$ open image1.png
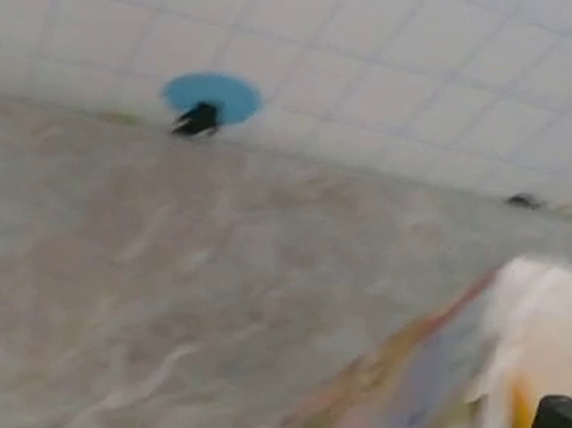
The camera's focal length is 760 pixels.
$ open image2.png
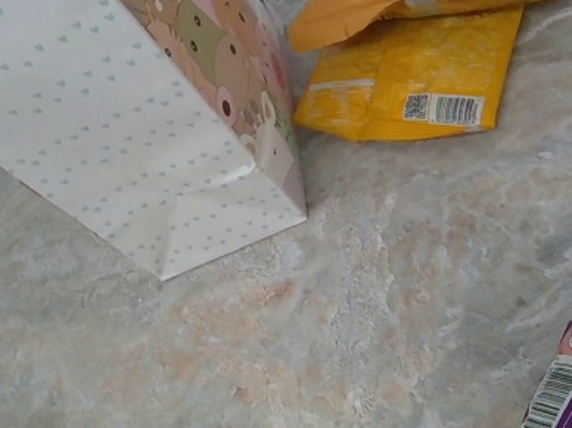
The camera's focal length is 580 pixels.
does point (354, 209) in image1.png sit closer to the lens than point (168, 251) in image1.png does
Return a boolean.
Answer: false
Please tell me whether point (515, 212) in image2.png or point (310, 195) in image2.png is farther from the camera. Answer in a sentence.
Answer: My answer is point (310, 195) in image2.png.
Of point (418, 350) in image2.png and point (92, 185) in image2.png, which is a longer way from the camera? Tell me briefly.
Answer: Point (92, 185) in image2.png, by depth.
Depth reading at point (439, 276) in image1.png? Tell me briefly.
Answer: Roughly 27.9 inches.
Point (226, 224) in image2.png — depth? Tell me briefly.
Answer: Close to 13.8 inches.
